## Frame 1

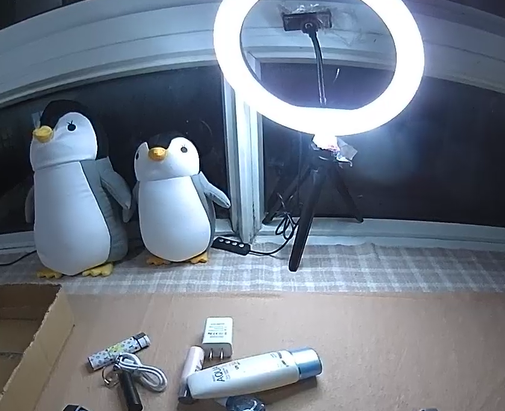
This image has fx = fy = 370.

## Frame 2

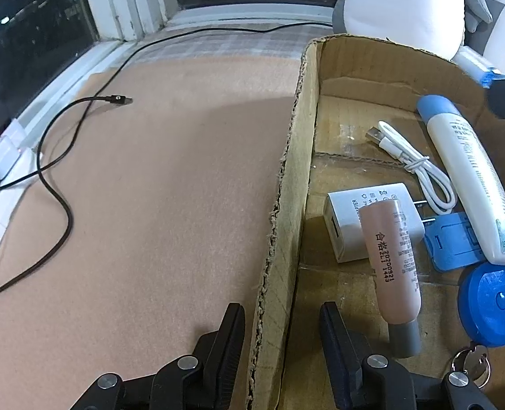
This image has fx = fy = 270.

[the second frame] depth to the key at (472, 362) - 8.8 cm
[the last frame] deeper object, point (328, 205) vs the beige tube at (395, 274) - point (328, 205)
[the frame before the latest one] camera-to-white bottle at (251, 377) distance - 34.7 cm
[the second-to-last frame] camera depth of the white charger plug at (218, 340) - 41.0 cm
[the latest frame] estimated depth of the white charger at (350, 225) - 12.5 cm
